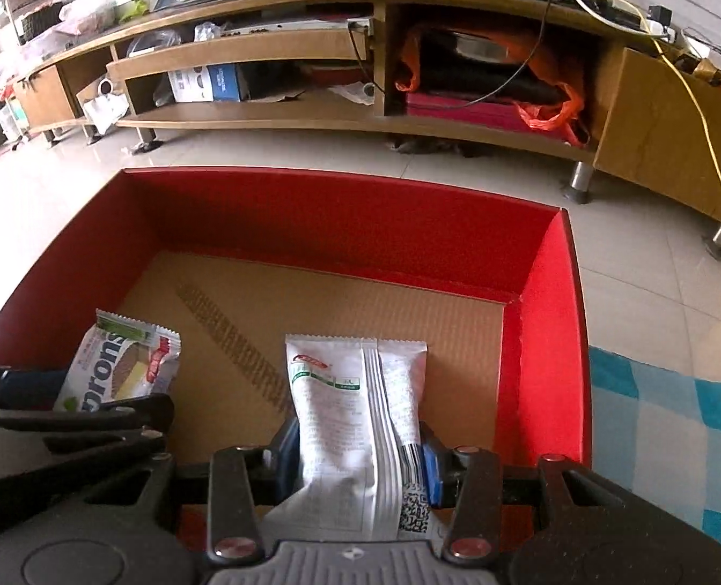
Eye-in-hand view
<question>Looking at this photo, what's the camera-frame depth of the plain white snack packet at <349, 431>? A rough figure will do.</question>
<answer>about 119 millimeters</answer>
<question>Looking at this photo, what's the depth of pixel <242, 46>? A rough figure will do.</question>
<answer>about 634 millimeters</answer>
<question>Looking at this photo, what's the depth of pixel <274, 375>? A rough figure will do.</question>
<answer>about 200 millimeters</answer>
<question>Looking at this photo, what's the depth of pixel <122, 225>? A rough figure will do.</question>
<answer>about 239 millimeters</answer>
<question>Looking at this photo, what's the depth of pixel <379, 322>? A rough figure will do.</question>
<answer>about 219 millimeters</answer>
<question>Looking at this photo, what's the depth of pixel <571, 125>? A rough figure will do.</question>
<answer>about 611 millimeters</answer>
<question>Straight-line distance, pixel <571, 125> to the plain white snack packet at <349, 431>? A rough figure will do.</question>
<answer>about 718 millimeters</answer>
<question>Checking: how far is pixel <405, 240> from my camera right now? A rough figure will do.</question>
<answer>about 220 millimeters</answer>
